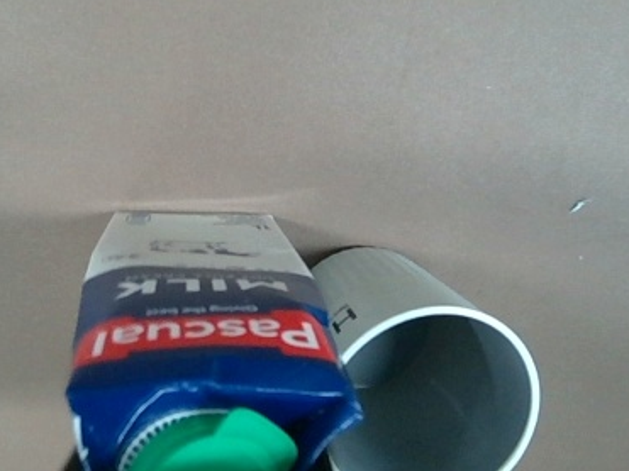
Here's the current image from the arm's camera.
Checking: how far is the milk carton at (200, 331) from my camera right now? -> about 13.9 cm
Now determine: the cup at (438, 400) or the spot at pixel (307, 468), which is farther from the camera? -> the cup at (438, 400)
What is the distance between the cup at (438, 400) and the spot at pixel (617, 446), measured point to point? -> about 14.0 cm
Find out if the spot at pixel (499, 39) is farther than 20 cm from the camera -> yes
Which is nearer to us in this shot, the spot at pixel (53, 19) or the spot at pixel (617, 446)? -> the spot at pixel (53, 19)
